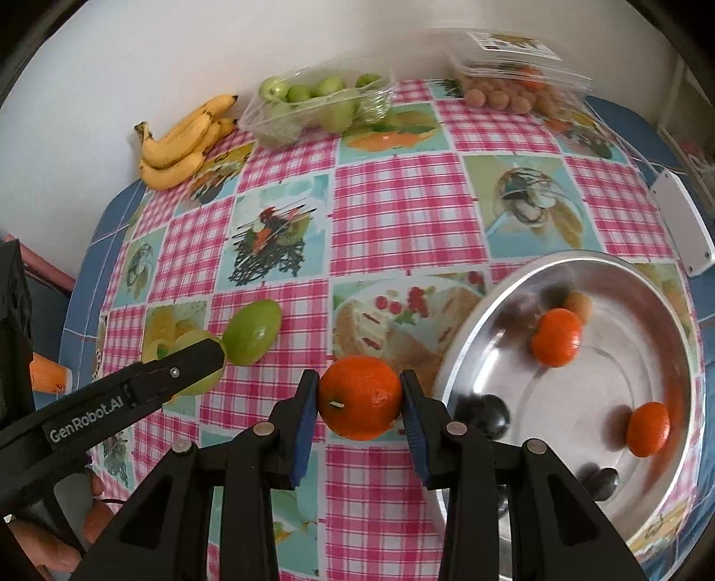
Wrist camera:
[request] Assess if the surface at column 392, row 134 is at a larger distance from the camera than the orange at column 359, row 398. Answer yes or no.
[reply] Yes
